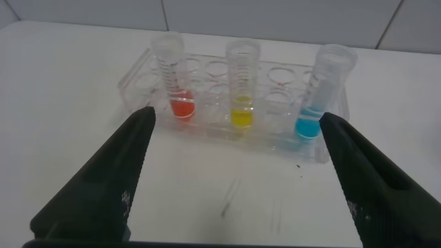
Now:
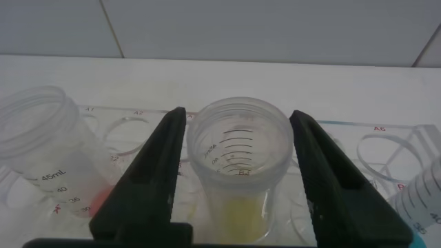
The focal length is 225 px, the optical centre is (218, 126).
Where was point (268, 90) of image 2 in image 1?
[269, 58]
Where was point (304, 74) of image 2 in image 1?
[296, 49]
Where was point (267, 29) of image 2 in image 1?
[272, 15]
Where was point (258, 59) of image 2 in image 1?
[265, 37]
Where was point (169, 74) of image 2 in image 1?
[201, 44]
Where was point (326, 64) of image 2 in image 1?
[314, 43]
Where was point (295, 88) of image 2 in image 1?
[288, 58]
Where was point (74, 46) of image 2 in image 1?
[133, 21]
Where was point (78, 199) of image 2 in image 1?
[176, 81]
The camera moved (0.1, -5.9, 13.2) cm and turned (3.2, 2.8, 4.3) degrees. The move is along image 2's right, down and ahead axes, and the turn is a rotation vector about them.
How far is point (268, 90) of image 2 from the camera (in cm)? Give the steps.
In image 1: (269, 58)
Lens distortion: small
With the camera's turn undone = (269, 58) rotated by (-3.2, -2.8, -4.3) degrees = (252, 69)
Disparity in y = 69 - 90 = -21 px
Pixels from centre = 69 - 126 = -57 px
Depth = (focal length × move down - pixels from centre × move ahead) / disparity = (225 × (-5.9) - (-57) × 13.2) / (-21) = (-1327.5 - (-752.4)) / (-21) = -575.1 / (-21) = 27.4 cm
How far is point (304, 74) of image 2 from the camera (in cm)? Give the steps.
In image 1: (296, 49)
Lens distortion: small
With the camera's turn undone = (296, 49) rotated by (-3.2, -2.8, -4.3) degrees = (277, 59)
Disparity in x = 277 - 304 = -27 px
Pixels from centre = 277 - 218 = 59 px
Depth = (focal length × move right - pixels from centre × move ahead) / disparity = (225 × 0.1 - 59 × 13.2) / (-27) = (22.5 - 778.8) / (-27) = -756.3 / (-27) = 28.0 cm
